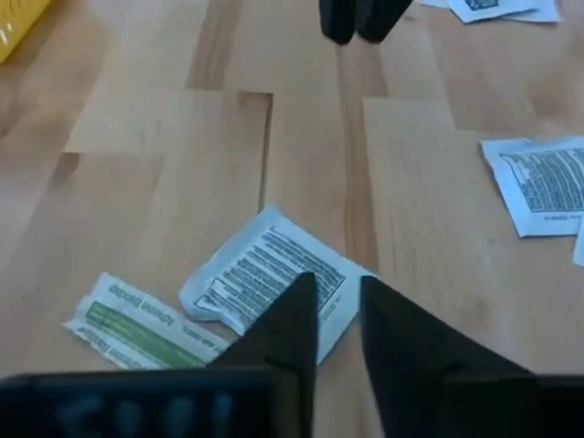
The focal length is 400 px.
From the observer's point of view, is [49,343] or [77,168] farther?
[77,168]

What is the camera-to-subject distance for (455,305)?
0.13 m

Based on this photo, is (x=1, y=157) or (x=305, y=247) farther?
(x=1, y=157)

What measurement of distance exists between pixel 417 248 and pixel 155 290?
95 mm

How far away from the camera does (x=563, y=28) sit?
234 millimetres

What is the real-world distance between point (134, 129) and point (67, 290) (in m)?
0.08

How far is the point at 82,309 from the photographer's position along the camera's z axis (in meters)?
0.13

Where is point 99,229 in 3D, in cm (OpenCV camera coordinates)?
(-7.2, 0.4, 14.8)

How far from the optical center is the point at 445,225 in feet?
0.50

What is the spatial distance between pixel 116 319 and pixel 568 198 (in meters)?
0.18

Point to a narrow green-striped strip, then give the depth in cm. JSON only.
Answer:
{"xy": [128, 329], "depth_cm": 12.7}

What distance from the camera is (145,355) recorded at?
123 millimetres

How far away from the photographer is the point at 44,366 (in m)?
0.12

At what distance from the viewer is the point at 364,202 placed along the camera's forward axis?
0.517 feet

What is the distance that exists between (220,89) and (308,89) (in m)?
0.04

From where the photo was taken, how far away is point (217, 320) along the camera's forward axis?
129mm

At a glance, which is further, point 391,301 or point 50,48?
point 50,48

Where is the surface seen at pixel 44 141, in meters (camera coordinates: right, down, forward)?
(-0.106, -0.033, 0.172)
